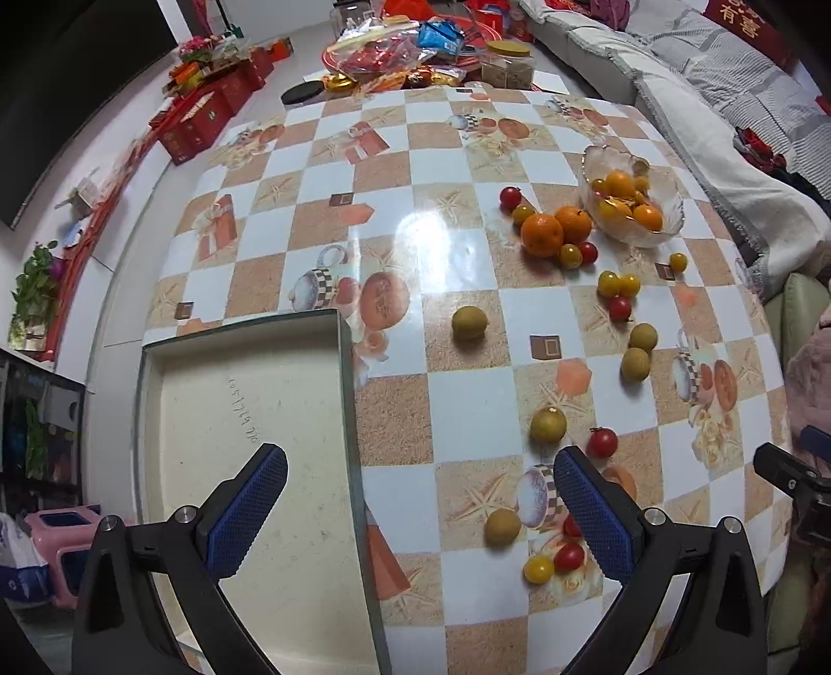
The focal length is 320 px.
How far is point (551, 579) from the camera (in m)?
0.179
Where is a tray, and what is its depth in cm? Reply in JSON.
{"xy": [235, 388], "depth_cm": 23.6}
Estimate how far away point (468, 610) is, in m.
0.177
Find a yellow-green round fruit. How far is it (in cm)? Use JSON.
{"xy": [468, 320], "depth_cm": 22.5}
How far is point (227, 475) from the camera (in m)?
0.213
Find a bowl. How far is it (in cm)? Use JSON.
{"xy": [598, 160], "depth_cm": 25.8}
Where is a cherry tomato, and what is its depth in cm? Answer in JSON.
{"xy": [601, 444], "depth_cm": 19.4}
